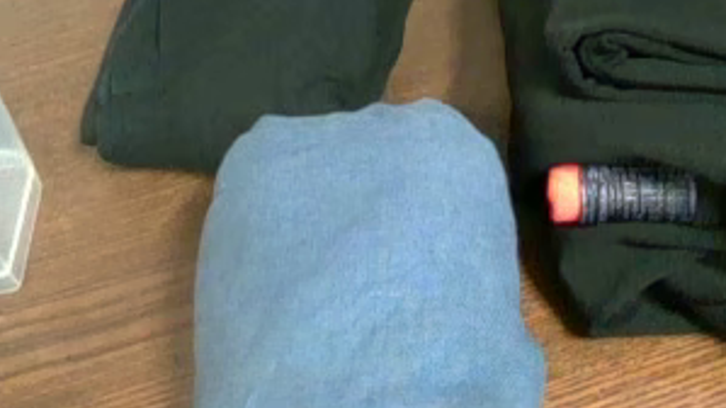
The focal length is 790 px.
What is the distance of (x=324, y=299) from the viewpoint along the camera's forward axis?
7.78 inches

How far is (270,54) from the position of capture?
29.5 cm

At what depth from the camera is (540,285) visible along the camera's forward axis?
26.6cm

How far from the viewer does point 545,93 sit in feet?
0.872

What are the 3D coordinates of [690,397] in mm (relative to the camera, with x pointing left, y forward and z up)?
(-98, 233, -58)

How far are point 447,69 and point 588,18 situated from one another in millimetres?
95

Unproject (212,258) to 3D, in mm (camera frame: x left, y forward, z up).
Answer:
(43, 228, -16)

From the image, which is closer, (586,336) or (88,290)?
(586,336)

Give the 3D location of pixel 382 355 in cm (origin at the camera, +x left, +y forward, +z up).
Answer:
(-0.5, 18.7, -3.6)

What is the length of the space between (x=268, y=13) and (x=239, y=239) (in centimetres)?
11.3

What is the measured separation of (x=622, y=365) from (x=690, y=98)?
0.089m

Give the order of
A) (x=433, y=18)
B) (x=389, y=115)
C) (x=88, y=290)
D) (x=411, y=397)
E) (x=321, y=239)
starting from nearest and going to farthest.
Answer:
1. (x=411, y=397)
2. (x=321, y=239)
3. (x=389, y=115)
4. (x=88, y=290)
5. (x=433, y=18)

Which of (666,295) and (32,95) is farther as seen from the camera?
(32,95)

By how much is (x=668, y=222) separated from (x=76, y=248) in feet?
0.707

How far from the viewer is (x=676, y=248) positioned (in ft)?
0.785

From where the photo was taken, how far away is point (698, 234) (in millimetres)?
238

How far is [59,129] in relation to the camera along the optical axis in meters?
0.356

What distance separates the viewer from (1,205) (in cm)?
30.3

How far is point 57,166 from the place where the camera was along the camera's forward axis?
340 mm

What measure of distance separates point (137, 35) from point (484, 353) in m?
0.197

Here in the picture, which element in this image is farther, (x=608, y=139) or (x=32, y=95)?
(x=32, y=95)

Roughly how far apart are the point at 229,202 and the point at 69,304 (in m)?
0.097

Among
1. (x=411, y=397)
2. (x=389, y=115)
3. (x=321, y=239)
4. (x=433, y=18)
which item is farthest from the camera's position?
(x=433, y=18)
